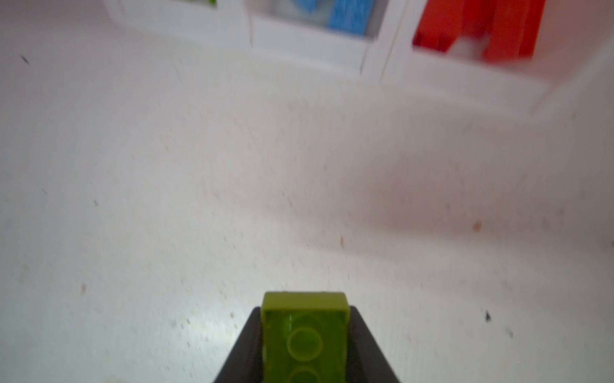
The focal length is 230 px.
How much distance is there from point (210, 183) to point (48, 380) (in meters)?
0.23

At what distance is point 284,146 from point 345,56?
0.08 metres

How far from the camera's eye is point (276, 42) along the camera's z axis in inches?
7.05

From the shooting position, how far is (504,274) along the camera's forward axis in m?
0.19

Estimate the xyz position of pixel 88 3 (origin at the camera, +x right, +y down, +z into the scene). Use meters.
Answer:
(-0.235, -0.190, 0.239)

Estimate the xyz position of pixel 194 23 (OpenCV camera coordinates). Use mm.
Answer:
(-92, -129, 185)

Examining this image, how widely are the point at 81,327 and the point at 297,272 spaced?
8.25 inches

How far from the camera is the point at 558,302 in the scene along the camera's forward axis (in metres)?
0.19

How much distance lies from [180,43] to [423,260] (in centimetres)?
29.7

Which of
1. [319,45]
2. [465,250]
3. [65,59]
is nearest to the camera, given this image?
[319,45]

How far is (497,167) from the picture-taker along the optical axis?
0.20 meters

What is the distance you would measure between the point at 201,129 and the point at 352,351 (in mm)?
211

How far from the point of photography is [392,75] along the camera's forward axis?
17.0cm

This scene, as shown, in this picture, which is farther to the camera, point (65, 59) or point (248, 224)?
point (65, 59)

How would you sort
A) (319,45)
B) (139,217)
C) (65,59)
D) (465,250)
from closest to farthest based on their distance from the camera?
(319,45)
(465,250)
(139,217)
(65,59)

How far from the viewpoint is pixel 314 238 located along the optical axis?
203 mm

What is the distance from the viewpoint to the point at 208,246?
20.9 centimetres

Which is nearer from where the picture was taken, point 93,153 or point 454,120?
point 454,120

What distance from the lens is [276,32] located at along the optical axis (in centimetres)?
17.4

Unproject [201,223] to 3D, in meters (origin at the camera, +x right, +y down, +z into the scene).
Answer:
(-0.097, 0.027, 0.211)

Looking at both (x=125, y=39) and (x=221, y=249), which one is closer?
(x=221, y=249)

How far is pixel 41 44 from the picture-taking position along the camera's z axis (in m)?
0.24

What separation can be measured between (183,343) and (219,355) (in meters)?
0.04
